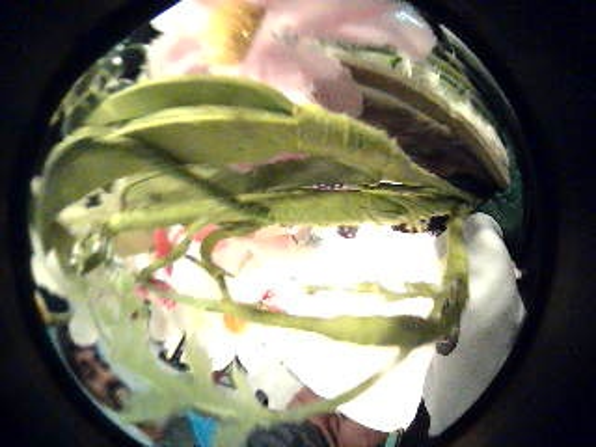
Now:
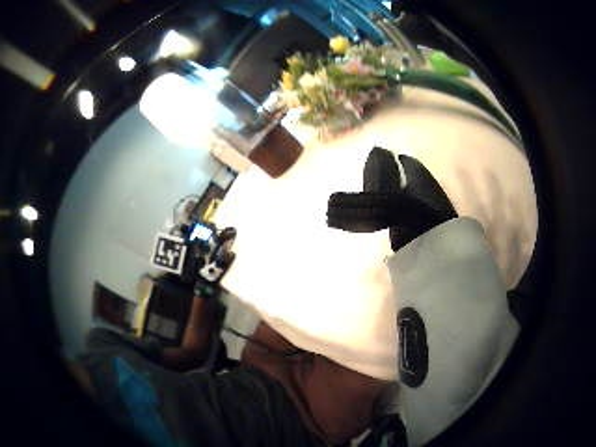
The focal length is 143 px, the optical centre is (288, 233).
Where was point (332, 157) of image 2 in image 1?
[399, 272]
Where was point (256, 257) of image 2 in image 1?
[321, 345]
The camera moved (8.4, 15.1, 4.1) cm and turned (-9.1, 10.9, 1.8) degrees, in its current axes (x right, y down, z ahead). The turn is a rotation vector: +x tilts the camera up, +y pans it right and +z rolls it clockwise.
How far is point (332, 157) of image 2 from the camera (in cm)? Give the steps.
In image 1: (399, 272)
Lens distortion: too large to triangulate
Estimated depth: about 21.1 cm
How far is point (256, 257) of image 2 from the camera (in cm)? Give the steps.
In image 1: (321, 345)
Lens distortion: too large to triangulate
Estimated depth: about 25.7 cm
